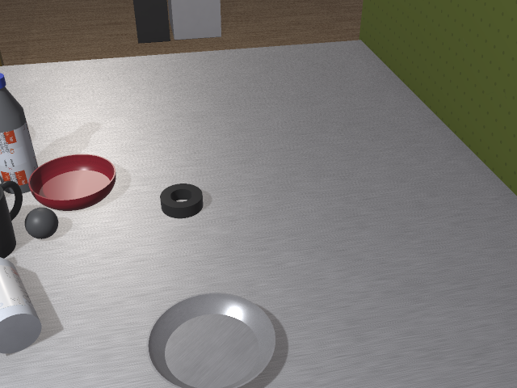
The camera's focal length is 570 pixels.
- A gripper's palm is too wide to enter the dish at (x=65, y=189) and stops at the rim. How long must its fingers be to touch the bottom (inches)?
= 0.9
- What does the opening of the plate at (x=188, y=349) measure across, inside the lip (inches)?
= 5.3
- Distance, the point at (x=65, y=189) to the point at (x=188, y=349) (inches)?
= 14.5
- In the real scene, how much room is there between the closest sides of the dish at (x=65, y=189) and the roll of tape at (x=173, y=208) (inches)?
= 2.9
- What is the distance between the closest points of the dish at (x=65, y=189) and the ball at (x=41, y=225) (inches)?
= 0.8
